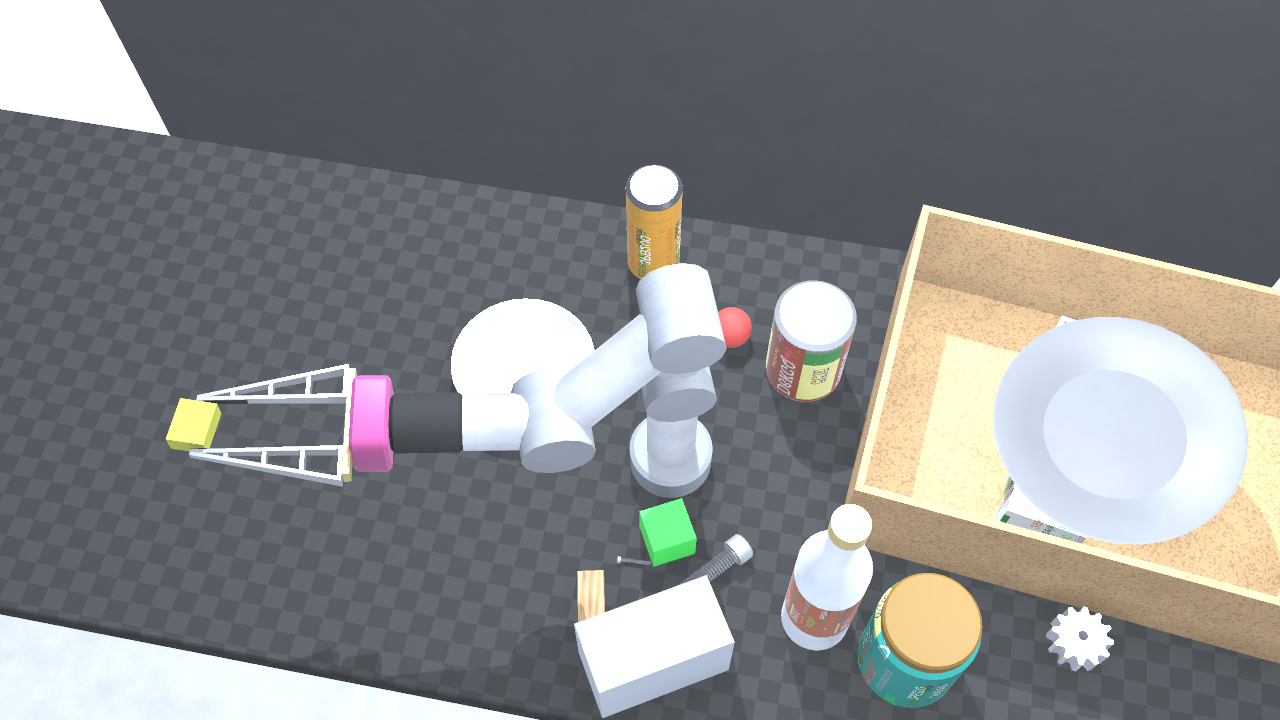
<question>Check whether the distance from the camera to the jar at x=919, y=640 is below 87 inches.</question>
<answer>yep</answer>
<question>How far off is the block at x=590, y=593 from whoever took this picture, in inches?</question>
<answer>In camera coordinates, the block at x=590, y=593 has a depth of 44.5 inches.</answer>
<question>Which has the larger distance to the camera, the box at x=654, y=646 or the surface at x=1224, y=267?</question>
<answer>Out of the box at x=654, y=646 and the surface at x=1224, y=267, the one further from the camera is the surface at x=1224, y=267.</answer>
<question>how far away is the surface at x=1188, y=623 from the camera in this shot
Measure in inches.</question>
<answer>Measured from the camera, the surface at x=1188, y=623 is 43.6 inches away.</answer>
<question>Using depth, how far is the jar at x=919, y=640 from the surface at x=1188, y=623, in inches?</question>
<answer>The straight-line distance between the jar at x=919, y=640 and the surface at x=1188, y=623 is 10.6 inches.</answer>
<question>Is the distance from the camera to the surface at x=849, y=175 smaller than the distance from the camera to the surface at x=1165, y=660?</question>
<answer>nope</answer>
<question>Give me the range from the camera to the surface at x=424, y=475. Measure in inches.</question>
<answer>The surface at x=424, y=475 appears at a camera distance of 47.7 inches.</answer>
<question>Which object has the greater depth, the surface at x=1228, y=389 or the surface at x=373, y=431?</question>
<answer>Of the surface at x=1228, y=389 and the surface at x=373, y=431, the more remote from the camera is the surface at x=1228, y=389.</answer>
